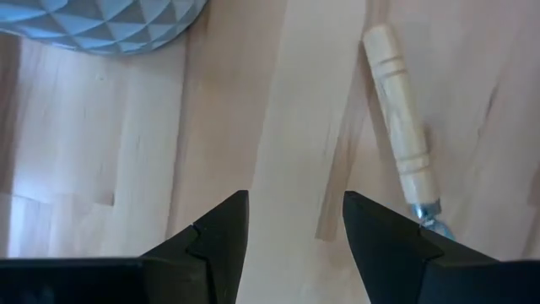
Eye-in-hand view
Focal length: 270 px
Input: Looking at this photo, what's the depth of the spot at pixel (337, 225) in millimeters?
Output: It's about 163 mm away.
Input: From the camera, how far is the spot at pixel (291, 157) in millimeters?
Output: 161 mm.
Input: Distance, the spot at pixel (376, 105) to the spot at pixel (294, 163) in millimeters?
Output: Close to 57 mm.
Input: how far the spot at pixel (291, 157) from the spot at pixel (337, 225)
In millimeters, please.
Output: Somewhere around 49 mm.
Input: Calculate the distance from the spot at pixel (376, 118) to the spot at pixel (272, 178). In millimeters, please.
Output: Just about 69 mm.
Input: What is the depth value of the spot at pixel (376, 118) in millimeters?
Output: I'd estimate 154 mm.
